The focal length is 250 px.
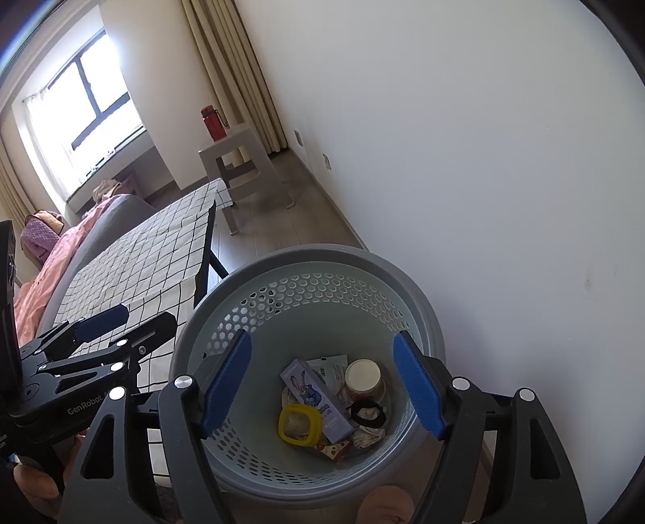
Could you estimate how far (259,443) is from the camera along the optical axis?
258 millimetres

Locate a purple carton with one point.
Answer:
[318,401]

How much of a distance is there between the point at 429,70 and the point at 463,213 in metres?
0.18

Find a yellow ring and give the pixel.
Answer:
[299, 425]

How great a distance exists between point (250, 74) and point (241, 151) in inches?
24.69

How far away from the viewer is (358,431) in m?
0.31

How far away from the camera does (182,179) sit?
73.73 inches

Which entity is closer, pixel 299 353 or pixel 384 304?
pixel 384 304

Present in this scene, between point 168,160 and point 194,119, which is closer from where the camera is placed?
point 194,119

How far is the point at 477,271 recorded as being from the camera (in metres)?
0.28

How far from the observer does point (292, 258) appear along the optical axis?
28.8 cm

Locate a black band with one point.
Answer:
(368, 414)

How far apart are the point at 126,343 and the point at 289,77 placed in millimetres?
1052

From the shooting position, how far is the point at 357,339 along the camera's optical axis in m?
0.35

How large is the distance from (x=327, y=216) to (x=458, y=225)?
0.84m

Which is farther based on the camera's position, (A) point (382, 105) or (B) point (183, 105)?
(B) point (183, 105)

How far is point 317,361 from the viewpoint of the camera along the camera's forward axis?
0.41 metres

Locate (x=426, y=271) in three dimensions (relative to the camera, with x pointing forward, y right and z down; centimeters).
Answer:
(44.1, 19.5, 0.3)

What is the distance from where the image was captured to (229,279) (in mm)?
277

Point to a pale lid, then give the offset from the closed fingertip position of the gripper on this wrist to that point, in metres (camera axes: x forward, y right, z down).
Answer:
(363, 377), offset (0.209, 0.059, 0.122)

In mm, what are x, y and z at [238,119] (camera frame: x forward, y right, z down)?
(1541, -639, -1133)
